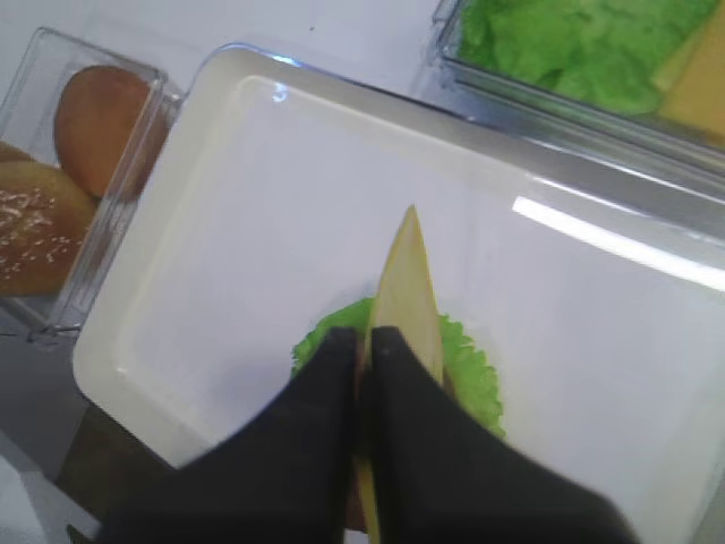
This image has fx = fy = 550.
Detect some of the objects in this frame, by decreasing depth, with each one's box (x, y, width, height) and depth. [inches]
1. clear plastic container: [0, 28, 181, 310]; 17.7 in
2. brown bread bun: [0, 141, 33, 22]; 15.3 in
3. brown bread bun: [54, 66, 114, 130]; 14.7 in
4. brown bread bun: [0, 162, 95, 134]; 14.4 in
5. white tray: [74, 46, 651, 498]; 13.9 in
6. green lettuce leaf: [292, 298, 213, 139]; 10.5 in
7. green lettuce leaf: [458, 0, 261, 114]; 10.1 in
8. clear plastic container: [430, 0, 295, 202]; 9.5 in

